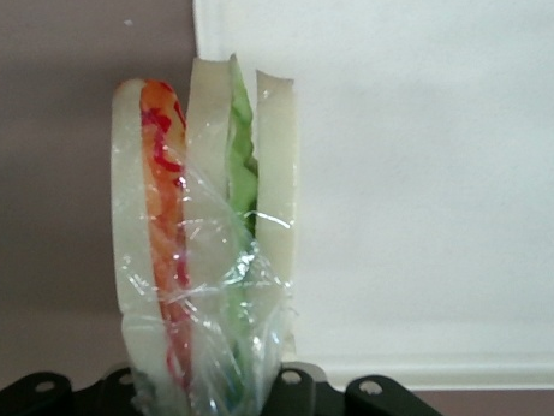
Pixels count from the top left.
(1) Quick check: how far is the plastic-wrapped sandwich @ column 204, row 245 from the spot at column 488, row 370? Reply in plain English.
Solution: Around 26.0 centimeters.
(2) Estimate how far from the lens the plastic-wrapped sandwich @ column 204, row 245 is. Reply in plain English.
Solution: The camera is 12.6 centimeters from the plastic-wrapped sandwich @ column 204, row 245.
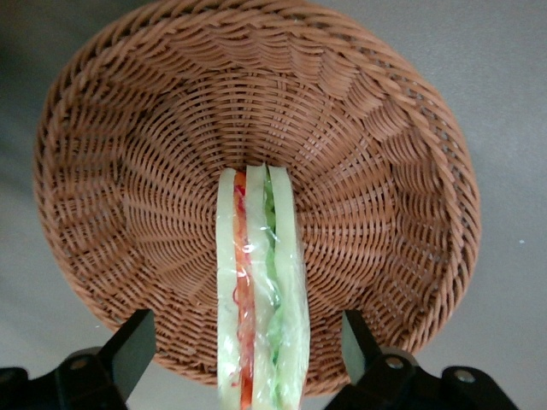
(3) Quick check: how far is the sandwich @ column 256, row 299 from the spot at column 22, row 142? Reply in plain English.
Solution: Around 24.1 centimeters.
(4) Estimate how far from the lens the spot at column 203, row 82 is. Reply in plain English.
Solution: The camera is 21.8 centimeters from the spot at column 203, row 82.
